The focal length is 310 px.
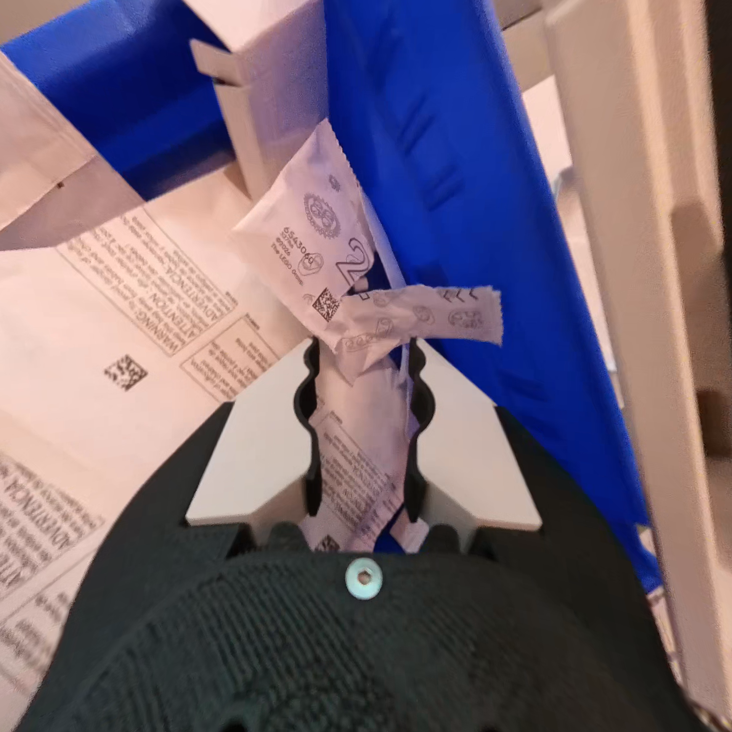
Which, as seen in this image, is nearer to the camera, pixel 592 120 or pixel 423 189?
pixel 592 120

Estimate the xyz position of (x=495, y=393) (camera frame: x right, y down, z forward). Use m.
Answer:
(0.072, 0.015, 0.171)

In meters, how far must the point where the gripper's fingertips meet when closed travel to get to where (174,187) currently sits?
0.121

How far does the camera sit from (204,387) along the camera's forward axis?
0.420ft

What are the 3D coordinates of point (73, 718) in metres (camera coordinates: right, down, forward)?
(-0.036, 0.043, 0.038)

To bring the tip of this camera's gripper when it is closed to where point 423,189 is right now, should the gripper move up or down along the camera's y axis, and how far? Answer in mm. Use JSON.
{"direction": "up", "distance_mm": 58}

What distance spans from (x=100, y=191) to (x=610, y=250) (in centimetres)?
17.3

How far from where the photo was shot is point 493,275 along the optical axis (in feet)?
0.393

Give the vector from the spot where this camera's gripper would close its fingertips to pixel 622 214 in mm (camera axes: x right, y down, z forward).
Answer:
(43, -11, -101)

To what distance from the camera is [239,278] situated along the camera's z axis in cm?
13.4

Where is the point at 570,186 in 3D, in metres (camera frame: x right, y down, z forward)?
(0.126, -0.111, 0.189)

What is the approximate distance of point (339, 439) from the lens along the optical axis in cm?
15.8

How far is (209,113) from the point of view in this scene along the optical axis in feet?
0.468

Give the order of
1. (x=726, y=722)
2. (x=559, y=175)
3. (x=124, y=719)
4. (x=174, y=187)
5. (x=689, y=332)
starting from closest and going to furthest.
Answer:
(x=124, y=719) < (x=689, y=332) < (x=726, y=722) < (x=174, y=187) < (x=559, y=175)

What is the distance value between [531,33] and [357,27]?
5.34 inches

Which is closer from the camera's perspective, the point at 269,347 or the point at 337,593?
the point at 337,593

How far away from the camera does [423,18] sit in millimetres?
86

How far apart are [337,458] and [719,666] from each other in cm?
13.5

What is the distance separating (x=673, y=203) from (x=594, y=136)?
0.053 feet

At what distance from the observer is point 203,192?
0.127 metres

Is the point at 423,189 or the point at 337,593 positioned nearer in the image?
the point at 337,593

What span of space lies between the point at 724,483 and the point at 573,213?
0.178m

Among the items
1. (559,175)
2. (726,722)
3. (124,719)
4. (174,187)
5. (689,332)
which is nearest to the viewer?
(124,719)

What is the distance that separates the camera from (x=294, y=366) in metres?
0.109

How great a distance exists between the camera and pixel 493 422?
86mm

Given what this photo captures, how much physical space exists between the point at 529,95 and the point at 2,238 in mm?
259

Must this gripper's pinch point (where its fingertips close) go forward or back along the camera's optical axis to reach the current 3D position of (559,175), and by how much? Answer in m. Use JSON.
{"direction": "forward", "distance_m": 0.034}
